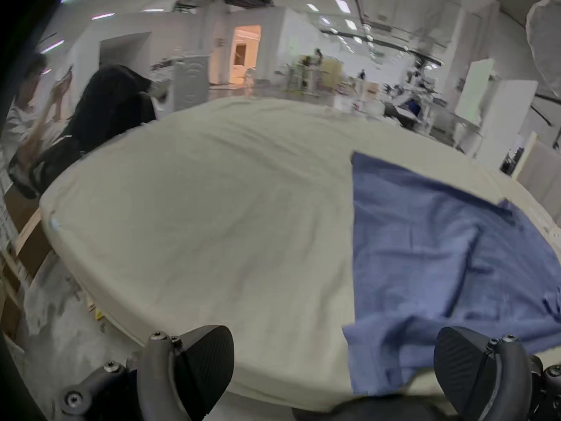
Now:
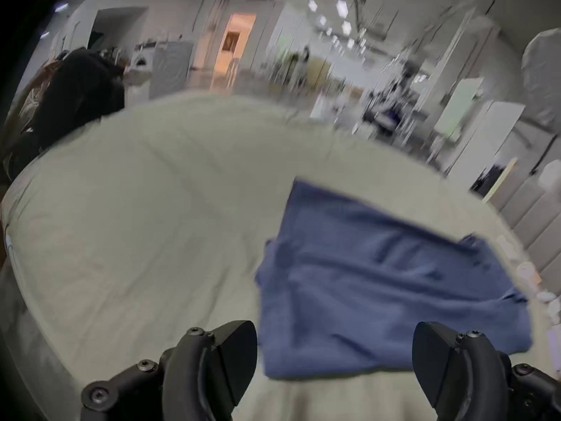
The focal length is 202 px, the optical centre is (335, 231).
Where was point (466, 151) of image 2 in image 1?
[489, 133]
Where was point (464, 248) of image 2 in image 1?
[500, 209]
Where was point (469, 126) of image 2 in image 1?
[488, 109]
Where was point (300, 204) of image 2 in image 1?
[363, 171]
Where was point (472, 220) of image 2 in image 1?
[504, 192]
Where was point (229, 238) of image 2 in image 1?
[315, 193]
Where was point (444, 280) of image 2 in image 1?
[489, 231]
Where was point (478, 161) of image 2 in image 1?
[502, 142]
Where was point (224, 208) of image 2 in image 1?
[302, 174]
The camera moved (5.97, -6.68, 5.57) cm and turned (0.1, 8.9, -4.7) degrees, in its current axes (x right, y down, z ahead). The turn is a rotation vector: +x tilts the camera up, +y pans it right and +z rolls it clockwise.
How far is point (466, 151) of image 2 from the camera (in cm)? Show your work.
In image 1: (489, 133)
Lens distortion: too large to triangulate
Estimated depth ≈ 280.4 cm
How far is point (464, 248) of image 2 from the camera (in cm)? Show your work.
In image 1: (500, 209)
Lens distortion: too large to triangulate
Estimated depth ≈ 42.6 cm
